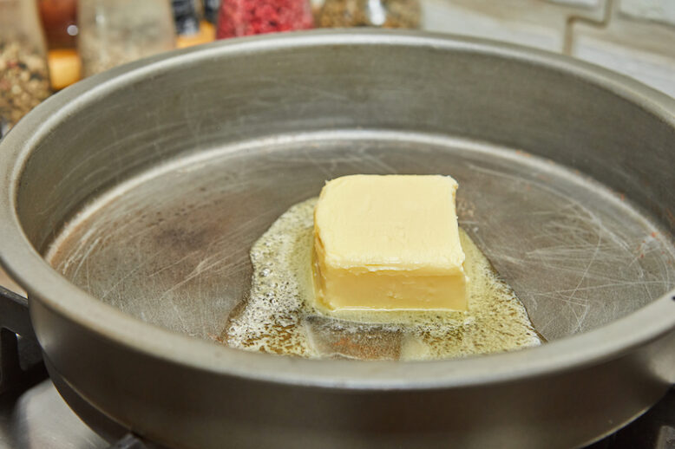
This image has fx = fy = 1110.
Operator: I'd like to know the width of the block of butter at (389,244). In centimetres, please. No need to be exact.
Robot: Somewhere near 5 centimeters.
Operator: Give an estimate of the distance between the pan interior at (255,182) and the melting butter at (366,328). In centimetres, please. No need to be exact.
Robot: The distance is about 11 centimeters.
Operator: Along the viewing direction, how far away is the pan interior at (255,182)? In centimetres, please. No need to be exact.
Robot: 47 centimeters.
